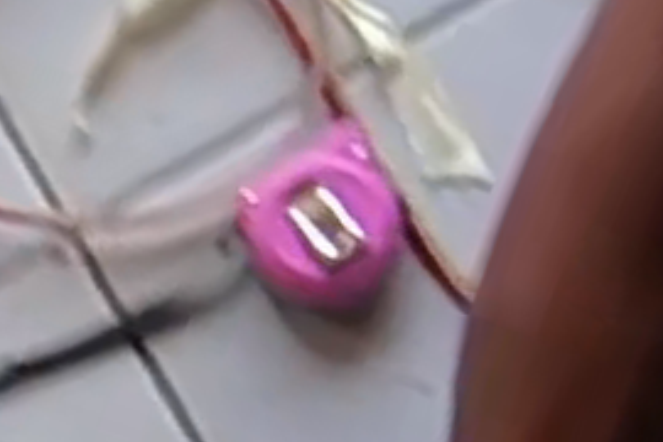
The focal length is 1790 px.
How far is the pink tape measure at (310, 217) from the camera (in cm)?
69.4
